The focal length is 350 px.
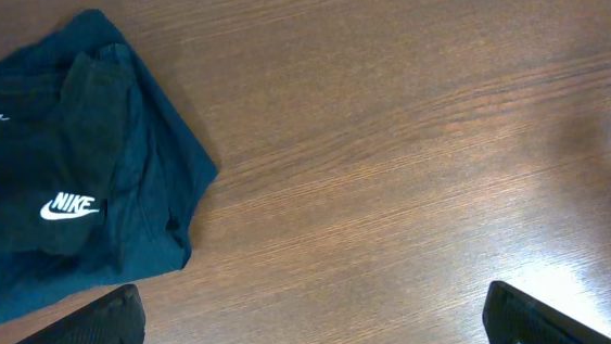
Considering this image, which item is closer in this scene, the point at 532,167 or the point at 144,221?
the point at 144,221

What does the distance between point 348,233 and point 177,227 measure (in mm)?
162

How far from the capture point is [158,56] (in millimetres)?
375

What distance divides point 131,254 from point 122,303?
240mm

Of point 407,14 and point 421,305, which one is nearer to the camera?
point 421,305

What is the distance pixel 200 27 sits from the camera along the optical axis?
379mm

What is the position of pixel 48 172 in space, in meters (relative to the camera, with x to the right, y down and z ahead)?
(-0.215, 0.000, 0.298)

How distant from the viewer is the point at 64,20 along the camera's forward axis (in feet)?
1.254

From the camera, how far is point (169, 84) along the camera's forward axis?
37.2cm

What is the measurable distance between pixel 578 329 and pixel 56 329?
4.00 inches

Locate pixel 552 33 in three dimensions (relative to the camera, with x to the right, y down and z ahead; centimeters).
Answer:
(26.9, -15.1, 37.3)

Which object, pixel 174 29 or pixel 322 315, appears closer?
pixel 322 315

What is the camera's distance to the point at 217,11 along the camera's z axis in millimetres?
381

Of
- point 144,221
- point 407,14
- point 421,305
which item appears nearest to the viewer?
point 144,221

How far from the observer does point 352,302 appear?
342 millimetres

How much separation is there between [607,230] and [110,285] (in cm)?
50.2

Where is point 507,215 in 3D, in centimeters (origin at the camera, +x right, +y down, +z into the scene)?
(20.6, 4.4, 35.0)

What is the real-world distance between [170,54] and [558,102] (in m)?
0.413

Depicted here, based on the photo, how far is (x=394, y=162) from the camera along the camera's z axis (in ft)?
1.177

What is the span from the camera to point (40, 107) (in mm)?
323

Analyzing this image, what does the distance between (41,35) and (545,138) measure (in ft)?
1.778

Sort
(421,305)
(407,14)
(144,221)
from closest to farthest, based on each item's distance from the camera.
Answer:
1. (144,221)
2. (421,305)
3. (407,14)

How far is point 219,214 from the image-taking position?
1.163 feet
